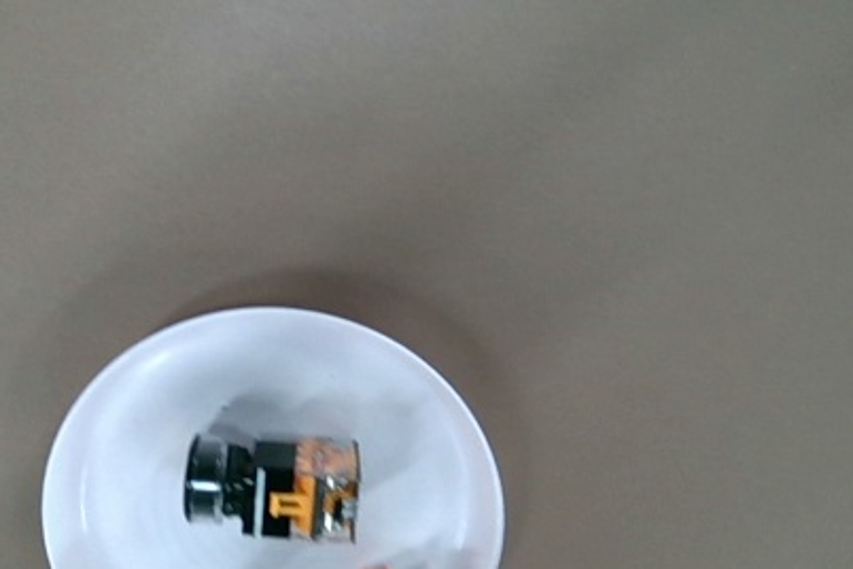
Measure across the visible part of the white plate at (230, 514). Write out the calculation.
True size ≈ 18.9 cm
Edges: (43, 514), (501, 514)
Apparent size = 501 - 43 = 458 px
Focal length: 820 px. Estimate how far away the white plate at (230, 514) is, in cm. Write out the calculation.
Distance = focal length · true size / apparent size = 820 · 18.9 / 458 = 33.8 cm
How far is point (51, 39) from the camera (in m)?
0.305
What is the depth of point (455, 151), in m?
0.316
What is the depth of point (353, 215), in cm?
32.3
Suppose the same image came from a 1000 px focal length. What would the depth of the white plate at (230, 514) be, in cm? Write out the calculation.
Distance = focal length · true size / apparent size = 1000 · 18.9 / 458 = 41.3 cm
